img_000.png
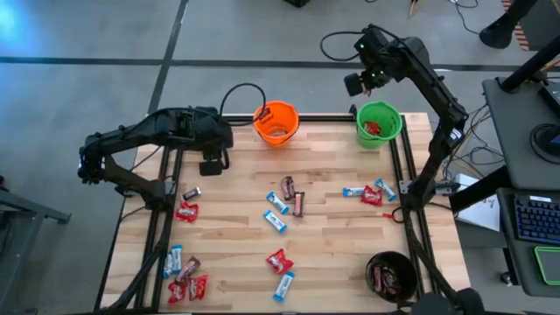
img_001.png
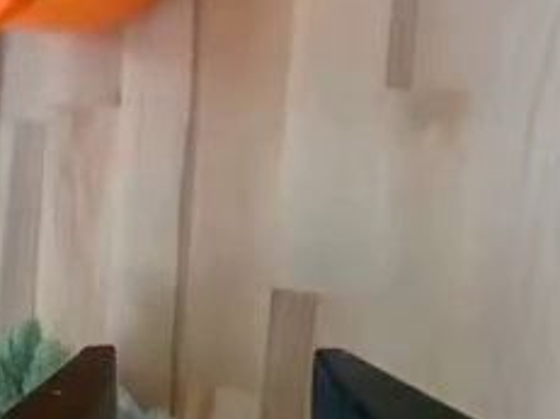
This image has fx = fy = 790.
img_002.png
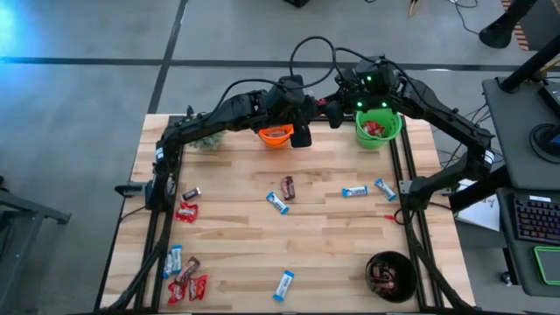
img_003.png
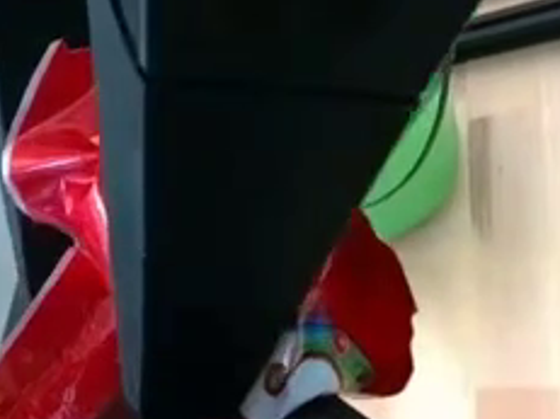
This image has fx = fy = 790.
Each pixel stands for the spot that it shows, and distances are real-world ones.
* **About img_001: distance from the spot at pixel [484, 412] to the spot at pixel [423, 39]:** 16.6 centimetres
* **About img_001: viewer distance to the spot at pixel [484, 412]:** 35.8 centimetres
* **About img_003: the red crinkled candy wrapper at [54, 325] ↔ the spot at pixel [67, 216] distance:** 1.5 centimetres
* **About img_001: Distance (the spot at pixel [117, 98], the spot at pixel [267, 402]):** 17.2 centimetres
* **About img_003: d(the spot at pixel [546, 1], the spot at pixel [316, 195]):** 51.2 centimetres
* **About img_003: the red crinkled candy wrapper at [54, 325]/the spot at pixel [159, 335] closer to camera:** the spot at pixel [159, 335]
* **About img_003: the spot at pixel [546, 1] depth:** 54.1 centimetres
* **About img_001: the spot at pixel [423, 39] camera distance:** 36.4 centimetres
